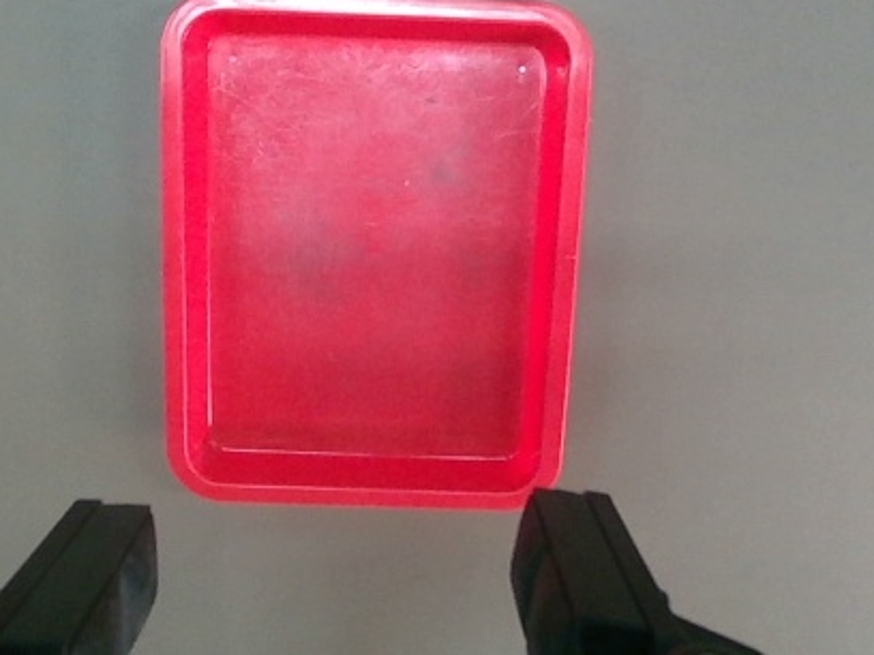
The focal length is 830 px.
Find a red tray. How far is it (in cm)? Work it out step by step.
Position in the image: (373, 155)
Edges: (163, 243), (577, 256)
Apparent span = sqrt((577 - 163)**2 + (256 - 243)**2) = 414 px
Actual span ~ 26.3 cm
Distance from the camera = focal length * actual span / apparent span = 830 * 26.3 / 414 = 52.7 cm
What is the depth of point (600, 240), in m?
0.56
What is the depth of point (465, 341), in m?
0.57
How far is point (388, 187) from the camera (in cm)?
54.8
